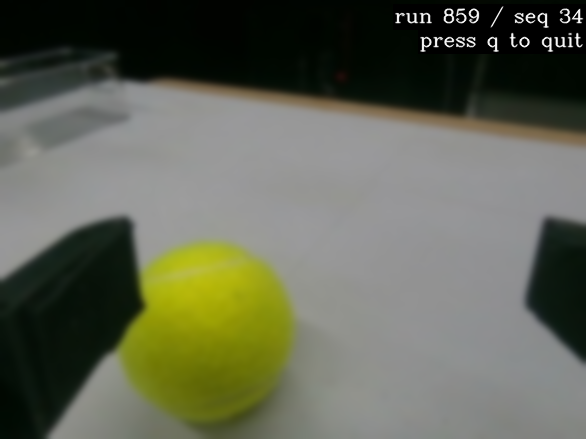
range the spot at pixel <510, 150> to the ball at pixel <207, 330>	342 mm.
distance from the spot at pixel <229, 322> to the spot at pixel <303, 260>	116 mm.
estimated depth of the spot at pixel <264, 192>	312 mm.
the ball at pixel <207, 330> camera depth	126 mm.
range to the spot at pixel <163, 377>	126 mm.
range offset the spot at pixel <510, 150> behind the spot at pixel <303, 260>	121 mm.
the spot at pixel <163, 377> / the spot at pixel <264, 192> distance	200 mm.
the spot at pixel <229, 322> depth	129 mm.
